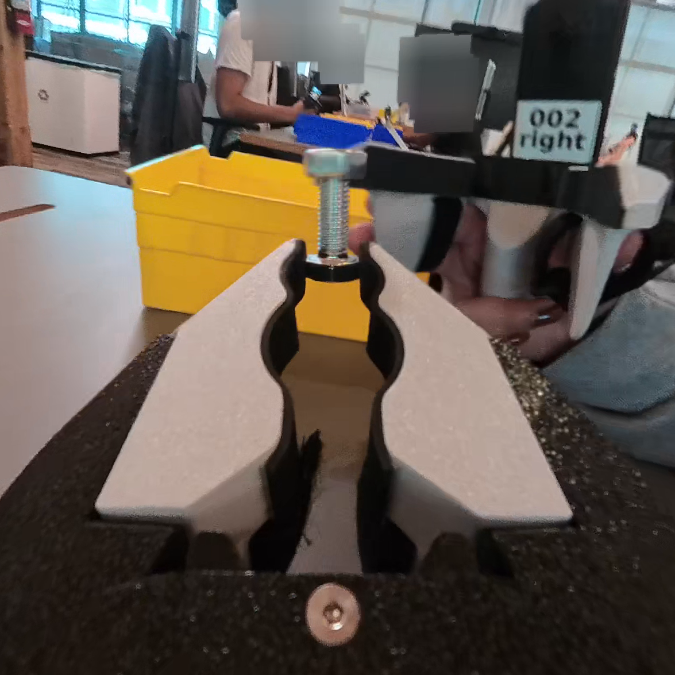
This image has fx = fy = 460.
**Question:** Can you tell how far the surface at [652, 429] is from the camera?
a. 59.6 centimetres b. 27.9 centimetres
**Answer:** b

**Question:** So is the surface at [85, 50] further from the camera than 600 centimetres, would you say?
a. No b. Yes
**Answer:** a

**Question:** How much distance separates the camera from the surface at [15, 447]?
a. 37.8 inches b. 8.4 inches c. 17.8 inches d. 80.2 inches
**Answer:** b

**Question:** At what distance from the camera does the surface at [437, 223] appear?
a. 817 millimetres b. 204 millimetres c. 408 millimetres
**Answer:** b

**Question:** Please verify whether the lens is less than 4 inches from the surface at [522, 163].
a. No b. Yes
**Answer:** a

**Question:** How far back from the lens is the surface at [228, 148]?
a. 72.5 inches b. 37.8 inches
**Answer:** a

